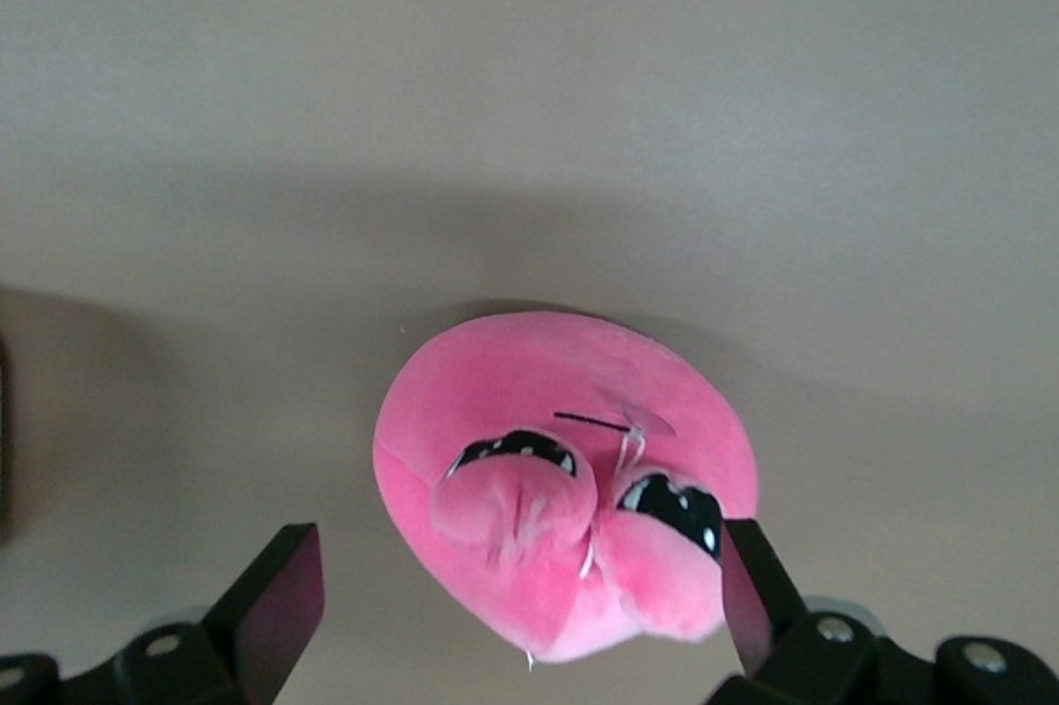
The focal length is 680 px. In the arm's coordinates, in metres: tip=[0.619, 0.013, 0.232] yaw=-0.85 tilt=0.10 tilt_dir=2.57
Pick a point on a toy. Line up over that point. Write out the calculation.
Toy: pixel (565, 468)
Spot straight below the gripper: (568, 381)
Gap right in the picture ≈ 0.003 m
Gap up in the picture ≈ -0.018 m
Picture right, in the arm's axes = (cos(yaw), sin(yaw)) = (cos(-0.85), sin(-0.85)) = (0.660, -0.751)
Picture up, in the arm's axes = (-sin(yaw), cos(yaw)) = (0.751, 0.660)
Move = gap right * picture right + gap up * picture up = 0.003 * (0.660, -0.751) + (-0.018) * (0.751, 0.660) = (-0.012, -0.014) m
Goal = tip + move = (0.619, 0.013) + (-0.012, -0.014) = (0.607, -0.001) m
Distance to move = sqrt((-0.012)^2 + (-0.014)^2) = 0.018 m
Lined up before moving (within 0.02 m)? 0.018 < 0.02, so yes
